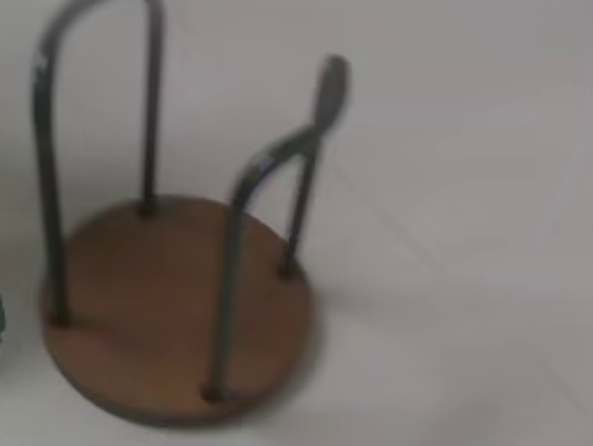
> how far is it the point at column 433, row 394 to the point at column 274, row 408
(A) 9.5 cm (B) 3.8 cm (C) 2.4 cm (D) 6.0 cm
(D) 6.0 cm
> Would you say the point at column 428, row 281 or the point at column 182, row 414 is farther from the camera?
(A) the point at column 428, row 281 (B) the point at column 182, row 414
(A) the point at column 428, row 281
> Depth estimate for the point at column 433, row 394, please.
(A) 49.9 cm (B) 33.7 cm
(B) 33.7 cm
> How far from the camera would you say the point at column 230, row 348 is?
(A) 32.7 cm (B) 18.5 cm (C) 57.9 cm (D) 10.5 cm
(A) 32.7 cm
